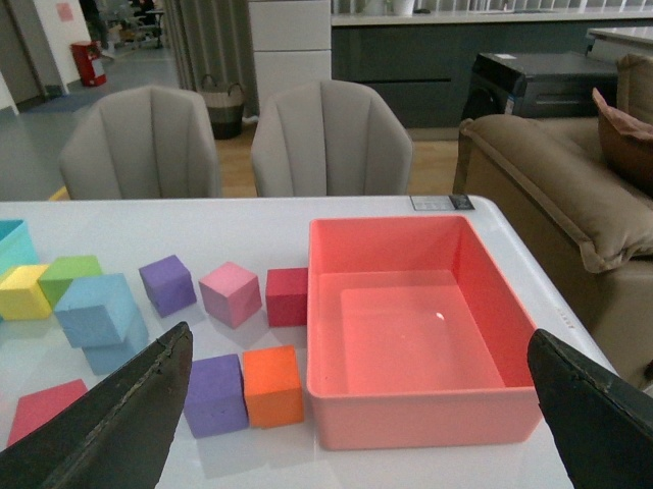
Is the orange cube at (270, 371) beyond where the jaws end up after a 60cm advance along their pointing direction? No
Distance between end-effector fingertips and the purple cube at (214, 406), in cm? 37.0
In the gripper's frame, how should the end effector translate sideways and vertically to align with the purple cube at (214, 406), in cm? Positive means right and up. -12.5, -28.2
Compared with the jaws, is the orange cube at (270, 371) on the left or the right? left
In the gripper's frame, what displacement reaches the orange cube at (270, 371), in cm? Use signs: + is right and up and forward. -7.0, -26.8, 24.1
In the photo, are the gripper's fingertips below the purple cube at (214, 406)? No
